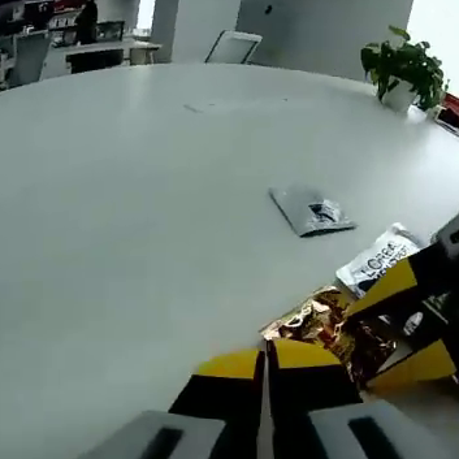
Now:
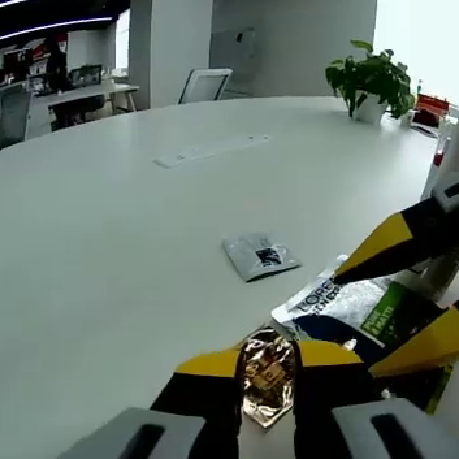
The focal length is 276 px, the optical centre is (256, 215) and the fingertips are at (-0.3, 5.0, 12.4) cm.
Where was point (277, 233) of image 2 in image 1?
[326, 189]
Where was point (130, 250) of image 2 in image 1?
[155, 189]
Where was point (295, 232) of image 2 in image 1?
[342, 192]
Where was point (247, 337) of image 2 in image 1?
[308, 299]
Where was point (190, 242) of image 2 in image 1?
[229, 186]
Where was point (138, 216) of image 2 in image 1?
[165, 155]
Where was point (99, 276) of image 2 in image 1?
[114, 215]
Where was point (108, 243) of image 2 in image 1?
[127, 180]
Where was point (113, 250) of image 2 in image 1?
[134, 187]
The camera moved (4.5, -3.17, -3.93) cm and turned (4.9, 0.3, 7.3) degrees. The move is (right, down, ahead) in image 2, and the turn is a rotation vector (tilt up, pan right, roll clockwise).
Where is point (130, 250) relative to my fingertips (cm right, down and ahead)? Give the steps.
Match in image 1: (155, 189)
Lens distortion: too large to triangulate
Estimated depth: about 27.3 cm
Right of the camera: about -13.6 cm
Down from the camera: about 3.8 cm
From the fingertips = (right, down, depth) - fingertips = (-13.6, 3.8, 27.3) - (-0.3, 5.0, 12.4) = (-13.3, -1.2, 14.9) cm
Would closing now pinch that exact spot? no
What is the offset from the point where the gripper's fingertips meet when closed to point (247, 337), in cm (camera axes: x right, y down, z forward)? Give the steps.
Match in image 1: (308, 299)
Lens distortion: small
Without the rotation = (308, 299) rotated by (-4.9, -0.3, -7.3) degrees = (320, 318)
Parallax in x = 320 - 247 = 73 px
Pixels from centre = 320 - 256 = 64 px
Depth = (focal length * move right - pixels from centre * move ahead) / parallax = (276 * 4.5 - 64 * (-3.93)) / 73 = (1242 - (-251.52)) / 73 = 1493.52 / 73 = 20.5 cm
Right of the camera: about -0.7 cm
Down from the camera: about 9.7 cm
From the fingertips = (right, down, depth) - fingertips = (-0.7, 9.7, 20.5) - (-0.3, 5.0, 12.4) = (-0.4, 4.7, 8.1) cm
Would closing now pinch that exact spot? no
